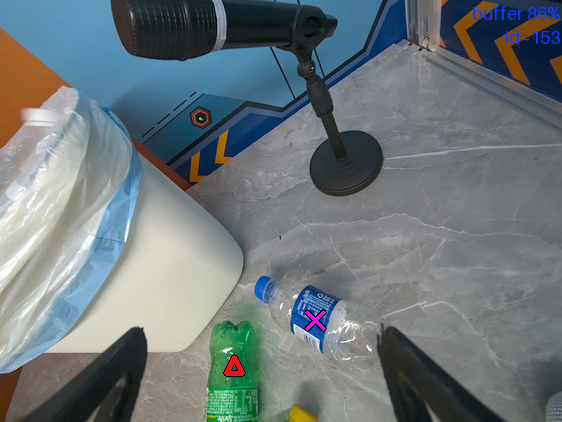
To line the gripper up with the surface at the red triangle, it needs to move 3.0 cm left.
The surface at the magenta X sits 18.0 cm from the gripper's fingertips.
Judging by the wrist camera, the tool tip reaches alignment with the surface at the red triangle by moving down.
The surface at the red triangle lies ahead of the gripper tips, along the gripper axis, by 10.9 cm.
